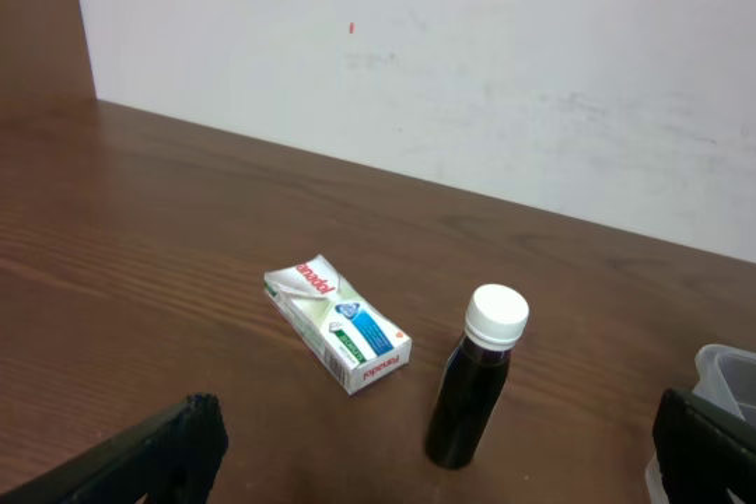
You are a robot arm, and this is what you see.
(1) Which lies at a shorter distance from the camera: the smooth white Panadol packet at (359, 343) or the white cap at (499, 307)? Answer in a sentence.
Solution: The smooth white Panadol packet at (359, 343) and the white cap at (499, 307) differ in depth, and the closer of them is the white cap.
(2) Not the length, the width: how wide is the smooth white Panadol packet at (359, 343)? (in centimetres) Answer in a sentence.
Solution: The span of the smooth white Panadol packet at (359, 343) from edge to edge is 4.9 centimetres.
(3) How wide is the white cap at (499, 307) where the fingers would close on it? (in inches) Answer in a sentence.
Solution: Measured across, the white cap at (499, 307) comes to 1.1 inches.
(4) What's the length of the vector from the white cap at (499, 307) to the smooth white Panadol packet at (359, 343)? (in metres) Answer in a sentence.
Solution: The segment joining the white cap at (499, 307) and the smooth white Panadol packet at (359, 343) has a length of 0.112 metres.
